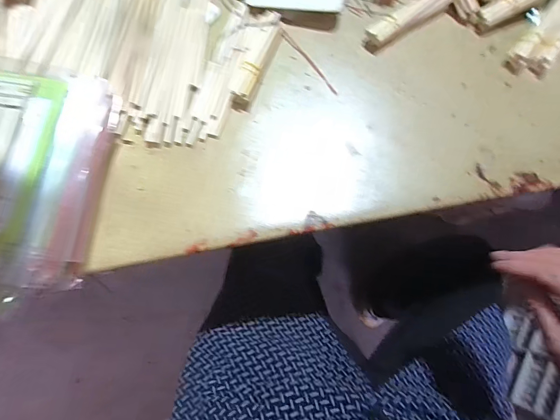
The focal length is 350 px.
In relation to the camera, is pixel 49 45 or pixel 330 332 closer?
pixel 49 45

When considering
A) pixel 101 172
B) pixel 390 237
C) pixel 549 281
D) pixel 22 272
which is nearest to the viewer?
pixel 549 281

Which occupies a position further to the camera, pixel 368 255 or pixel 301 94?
pixel 368 255

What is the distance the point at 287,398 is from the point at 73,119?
0.35 m

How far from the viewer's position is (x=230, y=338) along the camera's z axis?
0.47 m

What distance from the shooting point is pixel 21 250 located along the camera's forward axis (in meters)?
0.28

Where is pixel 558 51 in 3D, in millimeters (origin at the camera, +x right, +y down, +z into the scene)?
(288, -164, 356)

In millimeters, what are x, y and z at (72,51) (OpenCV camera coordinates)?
(-200, -154, 348)

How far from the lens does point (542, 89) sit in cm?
37.7

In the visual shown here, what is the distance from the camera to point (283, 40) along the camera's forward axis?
14.89 inches

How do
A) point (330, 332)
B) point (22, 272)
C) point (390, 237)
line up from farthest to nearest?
point (390, 237), point (330, 332), point (22, 272)

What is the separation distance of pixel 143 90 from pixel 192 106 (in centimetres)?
4.9

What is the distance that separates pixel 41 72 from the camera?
13.43 inches

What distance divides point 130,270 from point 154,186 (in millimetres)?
818

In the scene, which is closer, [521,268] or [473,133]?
[521,268]

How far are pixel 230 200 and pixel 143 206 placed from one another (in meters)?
0.08

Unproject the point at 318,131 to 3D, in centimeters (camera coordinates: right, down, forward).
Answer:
(4.0, -8.0, 35.9)

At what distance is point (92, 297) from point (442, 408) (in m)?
0.97

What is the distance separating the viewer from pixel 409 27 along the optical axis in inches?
14.70

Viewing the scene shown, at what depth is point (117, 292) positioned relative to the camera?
1066 mm

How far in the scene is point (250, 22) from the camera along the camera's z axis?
1.250ft

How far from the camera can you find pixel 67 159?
0.30m

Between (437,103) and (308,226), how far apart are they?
18.8 cm
